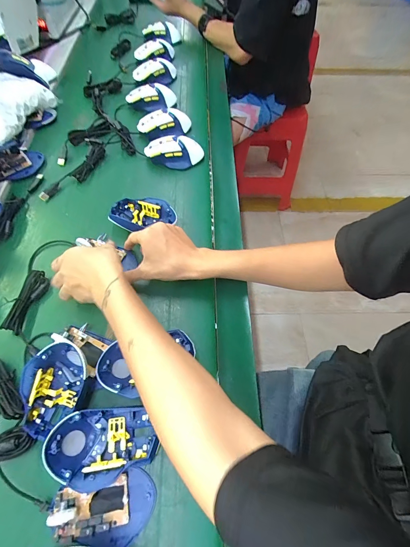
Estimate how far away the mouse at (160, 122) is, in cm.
61.4
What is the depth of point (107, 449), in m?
0.290
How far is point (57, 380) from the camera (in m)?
0.309
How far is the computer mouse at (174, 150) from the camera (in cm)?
56.8
